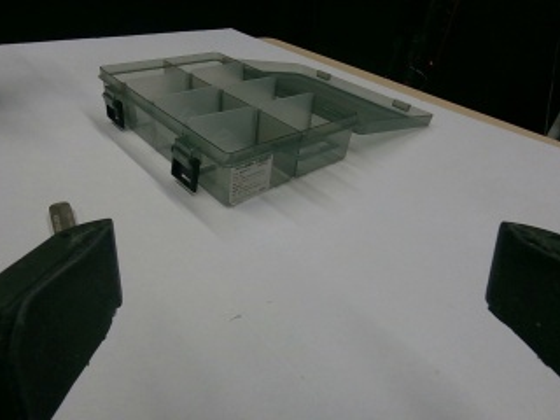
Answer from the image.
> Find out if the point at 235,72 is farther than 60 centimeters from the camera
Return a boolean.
False
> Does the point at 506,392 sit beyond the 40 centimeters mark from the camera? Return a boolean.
False
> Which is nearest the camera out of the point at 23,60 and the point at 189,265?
point at 189,265
